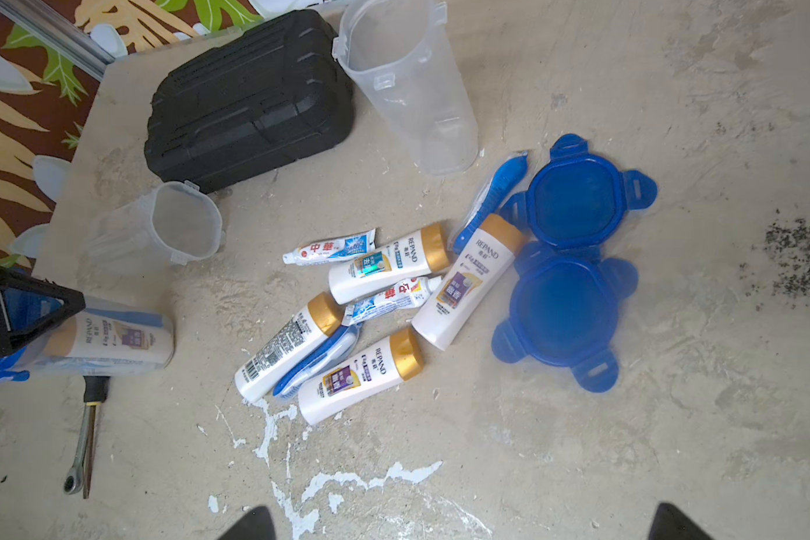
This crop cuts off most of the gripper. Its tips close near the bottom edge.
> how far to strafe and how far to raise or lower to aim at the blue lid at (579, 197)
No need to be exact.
Approximately 10 centimeters to the right and 1 centimeter up.
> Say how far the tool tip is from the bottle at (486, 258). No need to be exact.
Approximately 26 centimeters.
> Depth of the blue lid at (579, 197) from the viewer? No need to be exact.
About 34 centimeters.
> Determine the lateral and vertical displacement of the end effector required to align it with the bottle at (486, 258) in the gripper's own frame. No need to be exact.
In the tool frame, pointing the fingers straight at the bottle at (486, 258) calls for a shift of 2 centimeters to the right and 3 centimeters down.
